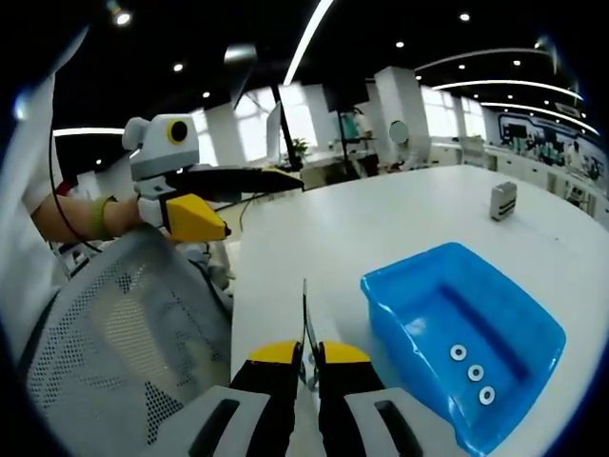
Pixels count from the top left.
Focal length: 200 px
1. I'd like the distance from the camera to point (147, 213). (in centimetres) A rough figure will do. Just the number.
11
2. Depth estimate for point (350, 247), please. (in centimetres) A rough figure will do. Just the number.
31
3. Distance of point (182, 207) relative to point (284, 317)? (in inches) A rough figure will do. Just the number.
6
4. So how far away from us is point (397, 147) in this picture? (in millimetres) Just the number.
2034
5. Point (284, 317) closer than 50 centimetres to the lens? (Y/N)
Y.
